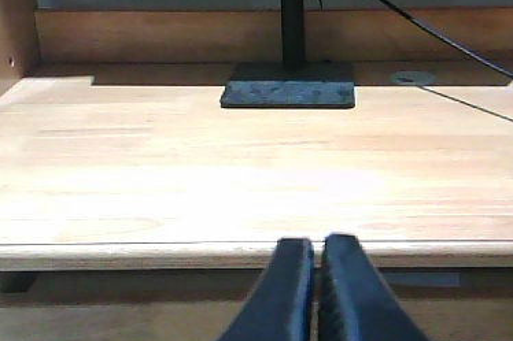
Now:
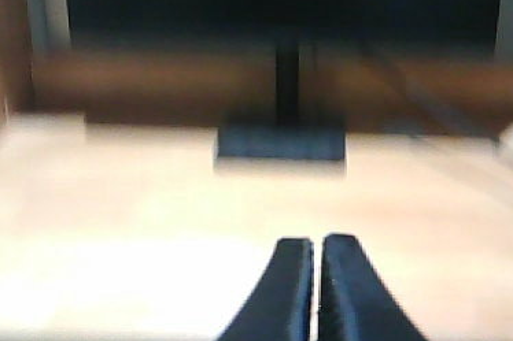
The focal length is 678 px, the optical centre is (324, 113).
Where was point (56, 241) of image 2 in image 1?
[65, 171]
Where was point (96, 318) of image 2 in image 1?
[106, 232]
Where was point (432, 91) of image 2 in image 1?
[441, 36]
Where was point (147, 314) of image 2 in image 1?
[157, 227]
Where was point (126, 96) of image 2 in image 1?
[132, 51]
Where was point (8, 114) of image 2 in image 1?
[15, 68]
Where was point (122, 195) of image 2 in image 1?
[130, 132]
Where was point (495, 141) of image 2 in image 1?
[506, 74]
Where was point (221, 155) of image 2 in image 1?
[229, 97]
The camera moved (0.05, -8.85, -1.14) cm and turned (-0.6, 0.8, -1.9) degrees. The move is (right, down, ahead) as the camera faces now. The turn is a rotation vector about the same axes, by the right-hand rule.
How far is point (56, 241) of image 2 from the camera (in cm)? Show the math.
In image 1: (65, 171)
Lens distortion: small
With the camera's turn undone = (65, 171) rotated by (0.6, -0.8, 1.9) degrees = (53, 155)
Disparity in y = 155 - 241 = -86 px
Pixels from centre = 155 - 113 = 42 px
Depth = (focal length * move down - pixels from centre * move ahead) / disparity = (678 * (-8.85) - 42 * (-1.14)) / (-86) = (-6000.3 - (-47.88)) / (-86) = -5952.42 / (-86) = 69.2 cm
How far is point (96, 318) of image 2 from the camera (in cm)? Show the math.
In image 1: (106, 232)
Lens distortion: small
With the camera's turn undone = (106, 232) rotated by (0.6, -0.8, 1.9) degrees = (92, 218)
Disparity in y = 218 - 318 = -100 px
Pixels from centre = 218 - 113 = 105 px
Depth = (focal length * move down - pixels from centre * move ahead) / disparity = (678 * (-8.85) - 105 * (-1.14)) / (-100) = (-6000.3 - (-119.7)) / (-100) = -5880.6 / (-100) = 58.8 cm
